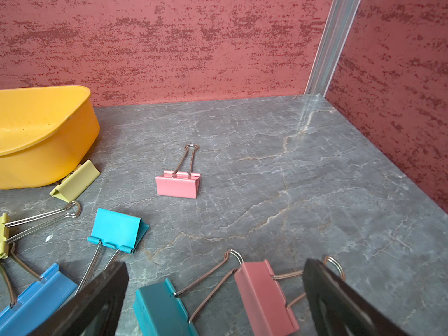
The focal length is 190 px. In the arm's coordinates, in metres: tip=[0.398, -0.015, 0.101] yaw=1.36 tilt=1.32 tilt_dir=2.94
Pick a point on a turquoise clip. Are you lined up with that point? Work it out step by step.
Turquoise clip: at (117, 228)
Spot straight below the gripper: (217, 320)
Error right in the image ≈ -0.101 m
Error up in the image ≈ 0.067 m
Image right, in the arm's axes = (cos(yaw), sin(yaw)) = (cos(1.36), sin(1.36)) = (0.209, 0.978)
Image up, in the arm's axes = (-sin(yaw), cos(yaw)) = (-0.978, 0.209)
Move = error right × image right + error up × image up = -0.101 × (0.209, 0.978) + 0.067 × (-0.978, 0.209) = (-0.087, -0.085) m
Goal = tip + move = (0.398, -0.015) + (-0.087, -0.085) = (0.311, -0.100) m
Distance to move = √((-0.087)² + (-0.085)²) = 0.122 m
Lined up (within 0.02 m)? 0.122 ≥ 0.02, so no
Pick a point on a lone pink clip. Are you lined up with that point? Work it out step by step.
Lone pink clip: at (178, 186)
Spot straight below the gripper: (217, 320)
Error right in the image ≈ -0.045 m
Error up in the image ≈ 0.120 m
Image right, in the arm's axes = (cos(yaw), sin(yaw)) = (cos(1.36), sin(1.36)) = (0.209, 0.978)
Image up, in the arm's axes = (-sin(yaw), cos(yaw)) = (-0.978, 0.209)
Move = error right × image right + error up × image up = -0.045 × (0.209, 0.978) + 0.120 × (-0.978, 0.209) = (-0.127, -0.019) m
Goal = tip + move = (0.398, -0.015) + (-0.127, -0.019) = (0.271, -0.034) m
Distance to move = √((-0.127)² + (-0.019)²) = 0.128 m
Lined up (within 0.02 m)? 0.128 ≥ 0.02, so no
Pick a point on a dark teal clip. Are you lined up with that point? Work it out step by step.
Dark teal clip: at (159, 311)
Spot straight below the gripper: (217, 320)
Error right in the image ≈ -0.043 m
Error up in the image ≈ 0.002 m
Image right, in the arm's axes = (cos(yaw), sin(yaw)) = (cos(1.36), sin(1.36)) = (0.209, 0.978)
Image up, in the arm's axes = (-sin(yaw), cos(yaw)) = (-0.978, 0.209)
Move = error right × image right + error up × image up = -0.043 × (0.209, 0.978) + 0.002 × (-0.978, 0.209) = (-0.011, -0.042) m
Goal = tip + move = (0.398, -0.015) + (-0.011, -0.042) = (0.387, -0.057) m
Distance to move = √((-0.011)² + (-0.042)²) = 0.043 m
Lined up (within 0.02 m)? 0.043 ≥ 0.02, so no
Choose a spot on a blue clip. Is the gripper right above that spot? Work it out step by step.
Blue clip: at (34, 299)
Spot straight below the gripper: (217, 320)
Error right in the image ≈ -0.143 m
Error up in the image ≈ 0.008 m
Image right, in the arm's axes = (cos(yaw), sin(yaw)) = (cos(1.36), sin(1.36)) = (0.209, 0.978)
Image up, in the arm's axes = (-sin(yaw), cos(yaw)) = (-0.978, 0.209)
Move = error right × image right + error up × image up = -0.143 × (0.209, 0.978) + 0.008 × (-0.978, 0.209) = (-0.038, -0.138) m
Goal = tip + move = (0.398, -0.015) + (-0.038, -0.138) = (0.360, -0.153) m
Distance to move = √((-0.038)² + (-0.138)²) = 0.143 m
Lined up (within 0.02 m)? 0.143 ≥ 0.02, so no
